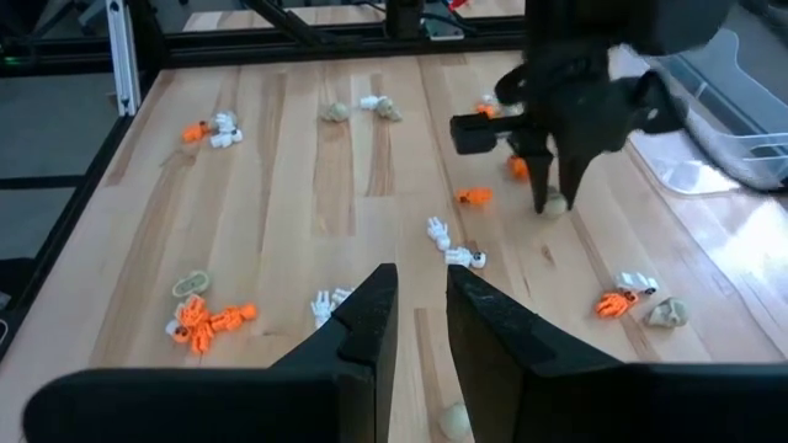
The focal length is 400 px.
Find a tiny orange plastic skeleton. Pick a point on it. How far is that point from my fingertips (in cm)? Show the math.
Where the fingertips would meet: at (428, 287), depth: about 10.9 cm
Tiny orange plastic skeleton: at (617, 302), depth: about 31.6 cm
Forward = object depth - fingertip depth = 31.6 - 10.9 = 20.7 cm
Right of the fingertips: about 17.1 cm
Down from the fingertips: about 4.8 cm
Straight-line distance = sqrt(forward^2 + right^2 + down^2) = sqrt(20.7^2 + 17.1^2 + 4.8^2) = 27.3 cm
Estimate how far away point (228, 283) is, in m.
0.34
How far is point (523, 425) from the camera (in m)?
0.06
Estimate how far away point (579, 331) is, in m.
0.31
